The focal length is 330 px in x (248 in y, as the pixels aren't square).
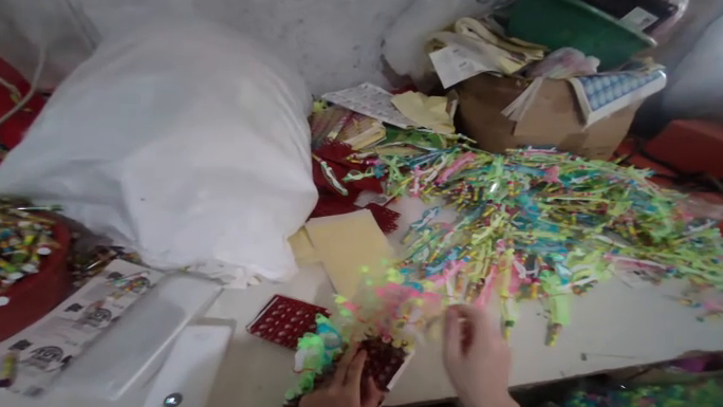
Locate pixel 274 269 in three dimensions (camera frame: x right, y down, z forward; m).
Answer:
(-0.122, 0.127, 0.461)

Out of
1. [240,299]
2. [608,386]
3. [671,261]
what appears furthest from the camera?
[608,386]

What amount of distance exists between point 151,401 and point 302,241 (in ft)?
1.349

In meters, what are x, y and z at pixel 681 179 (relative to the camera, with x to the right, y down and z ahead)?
(1.024, -0.096, 1.067)

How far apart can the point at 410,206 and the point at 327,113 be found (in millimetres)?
566

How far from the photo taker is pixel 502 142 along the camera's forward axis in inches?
36.46

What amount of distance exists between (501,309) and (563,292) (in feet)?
0.444

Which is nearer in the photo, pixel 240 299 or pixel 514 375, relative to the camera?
pixel 514 375

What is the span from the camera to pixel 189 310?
51.4cm

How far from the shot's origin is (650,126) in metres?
1.346

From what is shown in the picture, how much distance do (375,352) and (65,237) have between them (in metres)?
0.529

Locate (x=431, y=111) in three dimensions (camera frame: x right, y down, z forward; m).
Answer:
(0.218, -0.369, 1.085)

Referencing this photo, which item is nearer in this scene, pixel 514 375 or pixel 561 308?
pixel 514 375

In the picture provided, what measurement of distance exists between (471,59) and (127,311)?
0.971 meters

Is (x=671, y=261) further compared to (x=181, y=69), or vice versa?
(x=671, y=261)

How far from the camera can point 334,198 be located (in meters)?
0.811

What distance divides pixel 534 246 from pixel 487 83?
1.837 feet

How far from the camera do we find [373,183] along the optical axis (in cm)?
88.3

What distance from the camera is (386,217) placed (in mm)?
784

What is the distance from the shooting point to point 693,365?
775mm

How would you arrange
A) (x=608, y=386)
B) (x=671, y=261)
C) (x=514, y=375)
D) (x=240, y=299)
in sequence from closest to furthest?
(x=514, y=375)
(x=240, y=299)
(x=671, y=261)
(x=608, y=386)

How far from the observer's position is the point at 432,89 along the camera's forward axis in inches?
45.46

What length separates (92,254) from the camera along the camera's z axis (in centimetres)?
59.6
